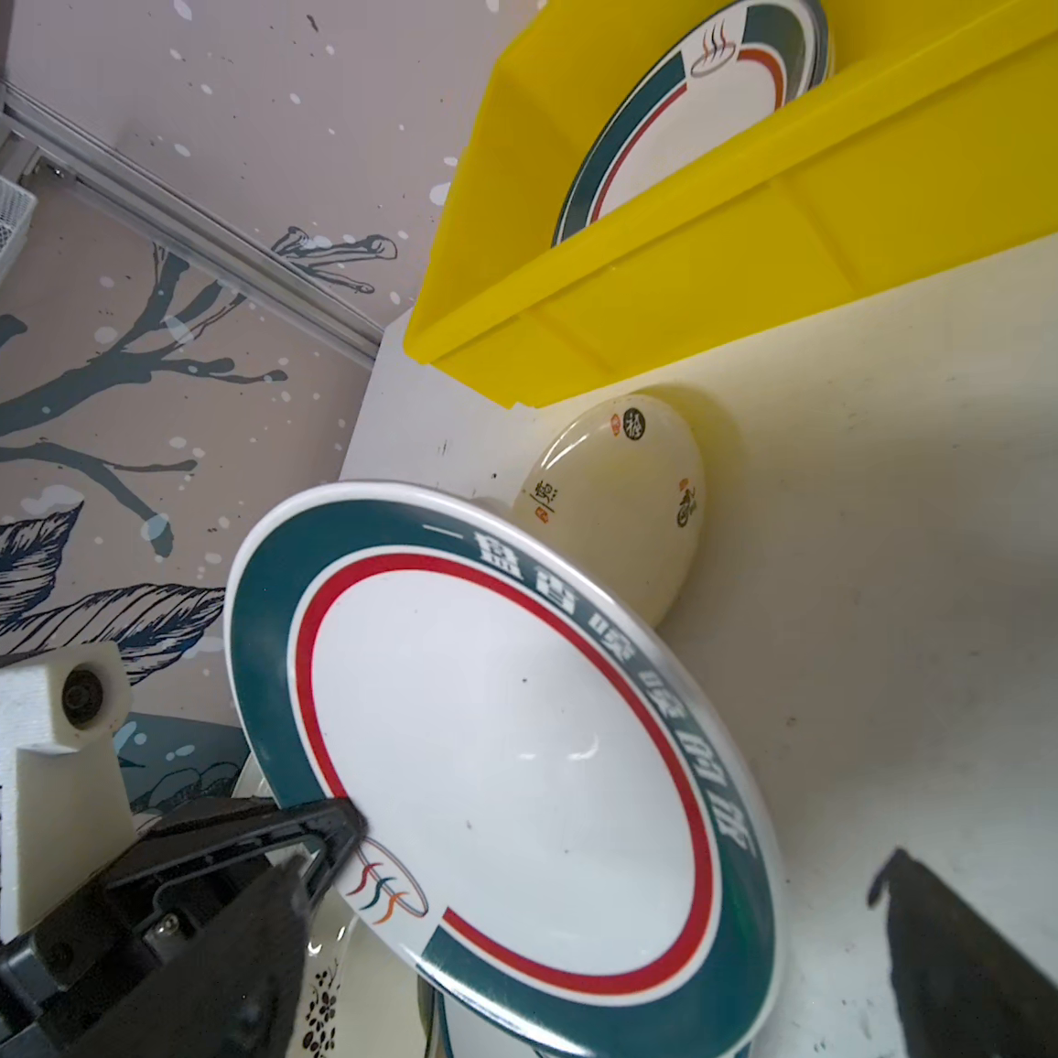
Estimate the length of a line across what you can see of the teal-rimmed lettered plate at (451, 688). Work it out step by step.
Real size ~ 17.1 cm
Opposite edges: (266, 516), (750, 1036)
Apparent size = sqrt((750 - 266)**2 + (1036 - 516)**2) = 710 px
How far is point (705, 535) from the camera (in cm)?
29.5
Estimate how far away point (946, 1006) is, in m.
0.079
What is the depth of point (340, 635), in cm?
18.4
